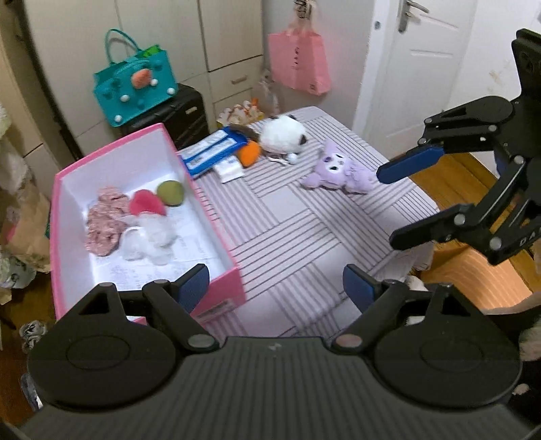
Prompt: how far away is the surface at <90, 116> from the surface at <165, 201>
In mm, please. Tell me briefly.
Response: Around 806 mm.

Prompt: Any idea how far the surface at <276, 85> is from the surface at <365, 282>? In mm, please. Tell me briefly.
Response: Best guess: 1280 mm.

Prompt: Estimate the distance between the camera and the surface at <276, 85>. In mm, please. Tell me briefly.
Response: 1201 mm, roughly.

